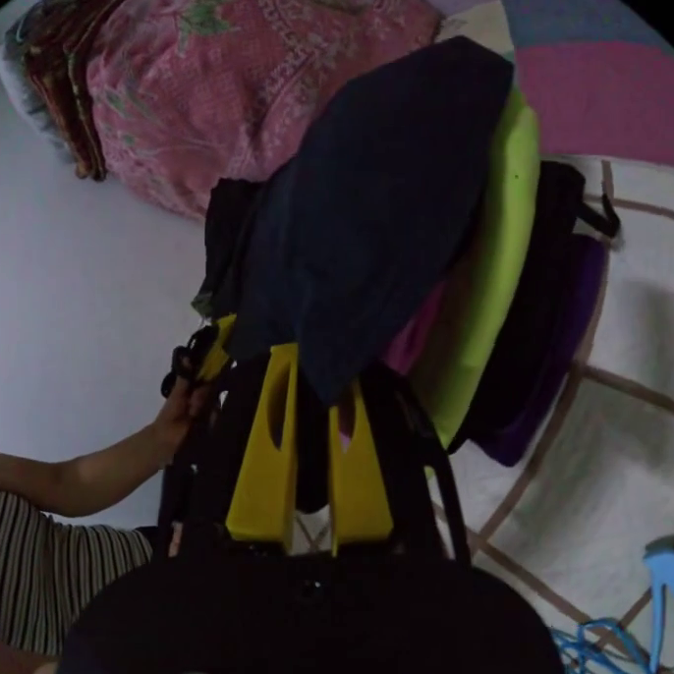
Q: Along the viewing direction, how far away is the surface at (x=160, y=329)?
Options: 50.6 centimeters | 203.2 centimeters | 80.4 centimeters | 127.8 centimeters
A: 127.8 centimeters
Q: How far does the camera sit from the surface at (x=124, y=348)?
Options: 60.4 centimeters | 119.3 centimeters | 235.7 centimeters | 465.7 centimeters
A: 119.3 centimeters
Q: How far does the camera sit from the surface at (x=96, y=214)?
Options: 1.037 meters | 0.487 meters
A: 1.037 meters
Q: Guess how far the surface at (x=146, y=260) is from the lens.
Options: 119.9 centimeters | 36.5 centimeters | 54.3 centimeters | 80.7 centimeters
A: 119.9 centimeters
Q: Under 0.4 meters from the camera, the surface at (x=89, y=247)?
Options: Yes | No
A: No
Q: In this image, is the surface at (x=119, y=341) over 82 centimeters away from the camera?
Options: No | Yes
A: Yes
